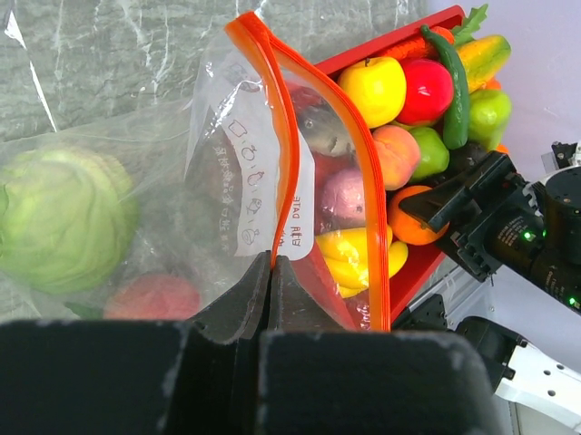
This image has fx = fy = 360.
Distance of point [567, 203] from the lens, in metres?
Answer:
It's roughly 0.247 m from the lens.
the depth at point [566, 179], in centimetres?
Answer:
I'd say 26.0 cm.
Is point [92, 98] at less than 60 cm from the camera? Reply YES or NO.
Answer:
YES
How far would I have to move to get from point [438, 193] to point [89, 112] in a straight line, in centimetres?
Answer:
About 34.7 cm apart.
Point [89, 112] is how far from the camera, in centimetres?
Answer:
29.6 cm or so.
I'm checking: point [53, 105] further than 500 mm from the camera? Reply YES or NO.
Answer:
NO
